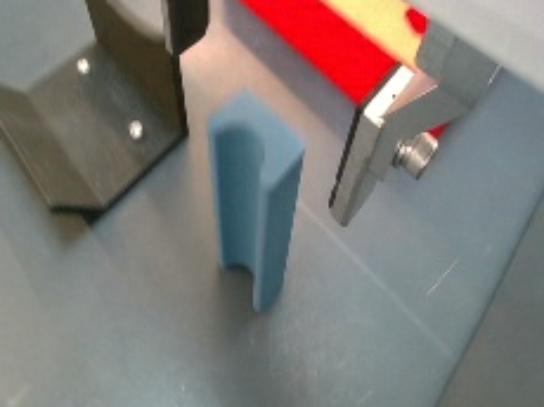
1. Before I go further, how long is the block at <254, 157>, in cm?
10.3 centimeters
